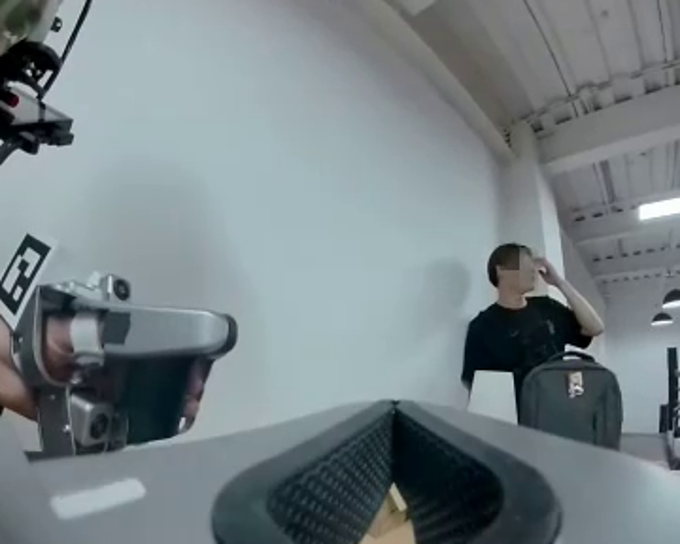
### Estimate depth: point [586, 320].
~89.5 centimetres

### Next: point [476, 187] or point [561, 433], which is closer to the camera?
Point [561, 433]

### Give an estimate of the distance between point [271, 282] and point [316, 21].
~102.3 centimetres

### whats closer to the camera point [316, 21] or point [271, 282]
Point [271, 282]

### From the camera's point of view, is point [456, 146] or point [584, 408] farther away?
Point [456, 146]

